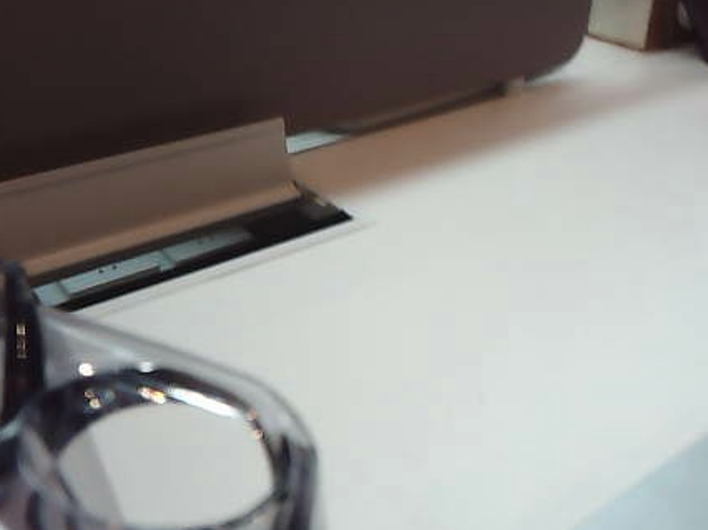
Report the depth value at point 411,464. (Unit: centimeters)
37.1 centimeters
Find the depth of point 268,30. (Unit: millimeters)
639 millimeters
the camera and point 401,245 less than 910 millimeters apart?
Yes
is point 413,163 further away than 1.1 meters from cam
No
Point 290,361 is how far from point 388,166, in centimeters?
30.1 centimeters
